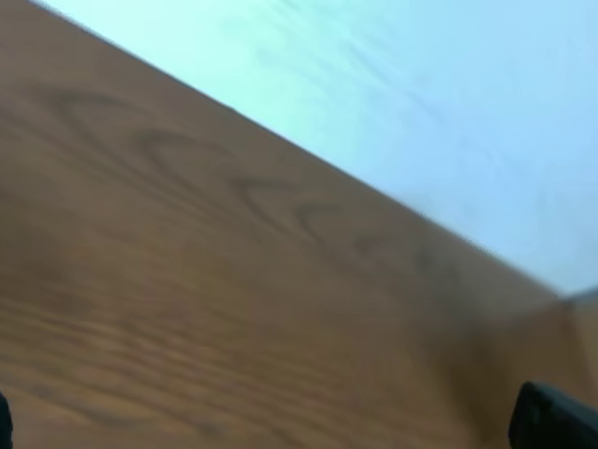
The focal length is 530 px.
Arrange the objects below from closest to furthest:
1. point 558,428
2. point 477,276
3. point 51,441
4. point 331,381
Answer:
point 558,428 < point 51,441 < point 331,381 < point 477,276

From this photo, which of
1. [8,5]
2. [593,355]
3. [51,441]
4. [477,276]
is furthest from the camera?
[593,355]

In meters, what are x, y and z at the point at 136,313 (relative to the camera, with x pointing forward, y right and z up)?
(0.397, -0.126, -0.069)

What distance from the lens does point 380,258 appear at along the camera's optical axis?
692mm

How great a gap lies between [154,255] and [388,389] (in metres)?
0.311

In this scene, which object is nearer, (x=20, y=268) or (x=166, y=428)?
(x=20, y=268)

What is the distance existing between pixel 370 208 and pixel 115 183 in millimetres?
388

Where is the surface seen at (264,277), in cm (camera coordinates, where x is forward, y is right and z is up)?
(51.9, -3.5, -5.3)

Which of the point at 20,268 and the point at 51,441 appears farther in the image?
the point at 20,268

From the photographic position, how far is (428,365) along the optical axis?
67.0 centimetres

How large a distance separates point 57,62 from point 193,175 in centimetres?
15.7

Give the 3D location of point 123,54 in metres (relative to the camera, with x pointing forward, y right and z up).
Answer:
(0.503, -0.172, 0.167)

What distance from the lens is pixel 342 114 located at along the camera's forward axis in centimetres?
61.1

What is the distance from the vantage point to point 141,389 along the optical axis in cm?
37.4

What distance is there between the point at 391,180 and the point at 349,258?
148mm

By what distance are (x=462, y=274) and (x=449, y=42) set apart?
0.421m

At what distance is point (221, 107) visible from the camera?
0.581 meters

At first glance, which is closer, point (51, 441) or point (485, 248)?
point (51, 441)

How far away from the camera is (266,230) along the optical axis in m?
0.551

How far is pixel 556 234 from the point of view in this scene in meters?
0.901

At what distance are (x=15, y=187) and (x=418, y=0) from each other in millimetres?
384

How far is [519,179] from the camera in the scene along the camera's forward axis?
75.2cm

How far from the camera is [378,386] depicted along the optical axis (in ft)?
1.898
